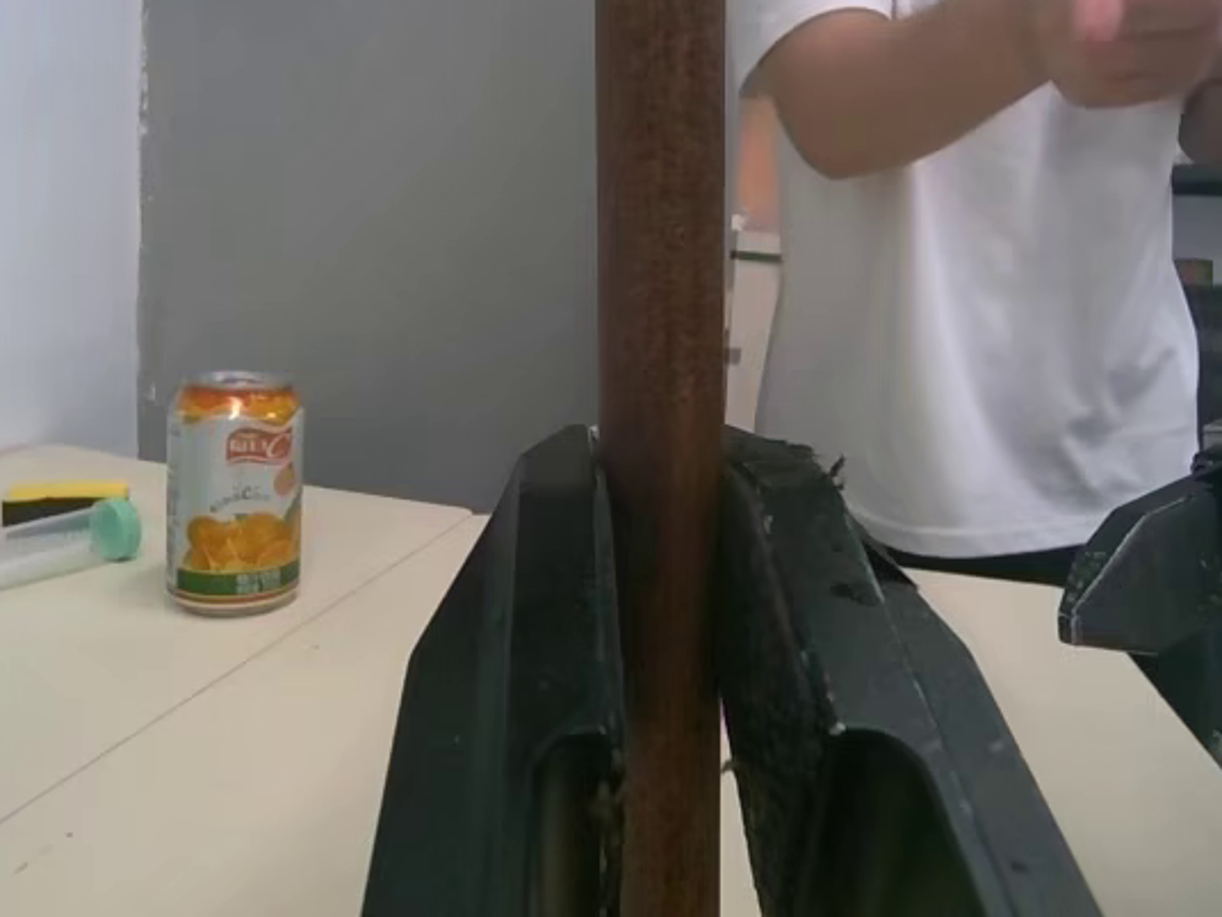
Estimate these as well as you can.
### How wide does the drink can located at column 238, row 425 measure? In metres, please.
About 0.060 metres

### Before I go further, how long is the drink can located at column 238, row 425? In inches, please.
About 4.5 inches

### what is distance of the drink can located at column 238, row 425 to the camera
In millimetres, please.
About 415 millimetres

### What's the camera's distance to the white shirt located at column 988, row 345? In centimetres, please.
About 62.5 centimetres

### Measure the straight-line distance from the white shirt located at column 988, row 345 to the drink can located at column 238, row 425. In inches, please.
About 19.4 inches

